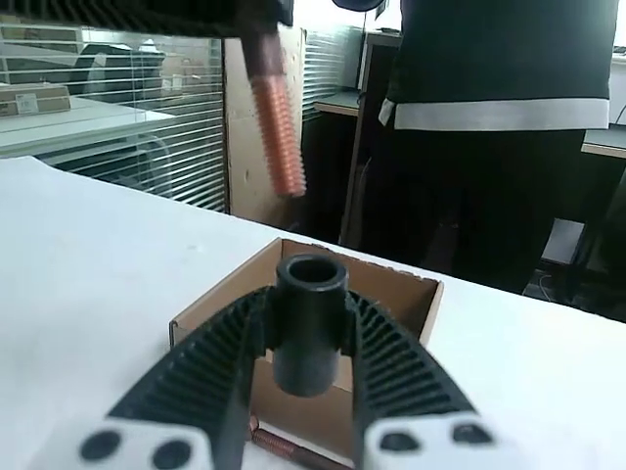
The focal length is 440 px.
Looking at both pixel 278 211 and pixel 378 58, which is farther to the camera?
pixel 278 211

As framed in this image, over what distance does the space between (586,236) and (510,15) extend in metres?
1.200

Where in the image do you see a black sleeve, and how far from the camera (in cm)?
(309, 285), 11.9 cm

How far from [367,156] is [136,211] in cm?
72.4

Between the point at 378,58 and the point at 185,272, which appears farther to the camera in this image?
the point at 378,58

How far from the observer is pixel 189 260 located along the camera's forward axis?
45.5cm

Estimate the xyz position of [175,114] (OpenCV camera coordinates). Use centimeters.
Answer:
(-34.5, -28.5, 104.1)

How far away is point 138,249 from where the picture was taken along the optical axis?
1.527 ft

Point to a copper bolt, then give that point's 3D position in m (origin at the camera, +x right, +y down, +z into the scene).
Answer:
[285, 447], at (-0.021, 0.123, 0.256)

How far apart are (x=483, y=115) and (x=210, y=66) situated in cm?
66.5

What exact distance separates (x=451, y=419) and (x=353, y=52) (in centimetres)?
197.7

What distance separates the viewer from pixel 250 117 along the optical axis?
122.9cm

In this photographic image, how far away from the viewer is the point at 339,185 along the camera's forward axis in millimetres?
1895

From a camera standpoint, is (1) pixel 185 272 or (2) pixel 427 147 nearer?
(1) pixel 185 272

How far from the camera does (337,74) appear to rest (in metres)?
1.775

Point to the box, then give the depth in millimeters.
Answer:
[405,285], 376 millimeters

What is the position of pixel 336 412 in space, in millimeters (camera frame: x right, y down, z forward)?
(9, 102, 253)

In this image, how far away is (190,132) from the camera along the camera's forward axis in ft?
3.483

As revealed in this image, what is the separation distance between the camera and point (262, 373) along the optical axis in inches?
10.41

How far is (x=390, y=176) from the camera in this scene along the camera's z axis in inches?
36.99
